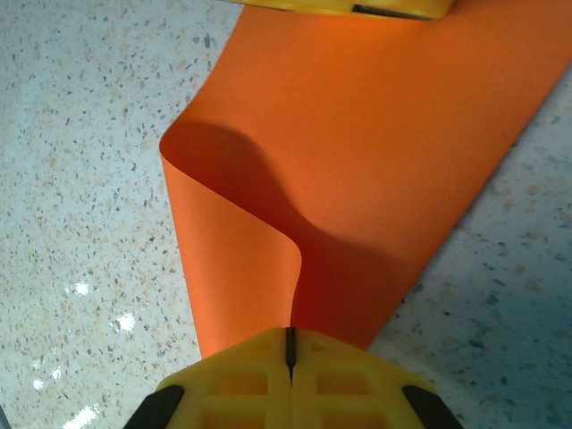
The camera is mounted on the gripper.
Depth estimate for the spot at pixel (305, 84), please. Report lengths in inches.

4.2 inches

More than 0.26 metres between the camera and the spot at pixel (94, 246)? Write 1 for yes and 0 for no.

0

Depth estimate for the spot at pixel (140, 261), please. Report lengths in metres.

0.149 metres

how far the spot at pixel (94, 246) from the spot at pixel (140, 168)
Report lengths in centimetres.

5.0 centimetres

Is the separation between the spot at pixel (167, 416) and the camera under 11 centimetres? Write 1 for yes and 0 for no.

1

